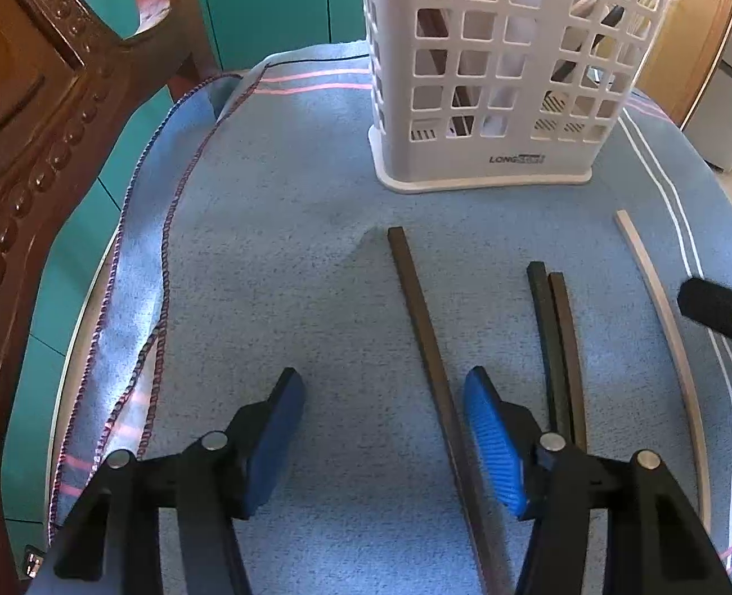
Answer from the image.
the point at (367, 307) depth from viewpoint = 0.128 m
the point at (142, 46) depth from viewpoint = 0.111 m
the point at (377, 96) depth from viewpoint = 0.133 m
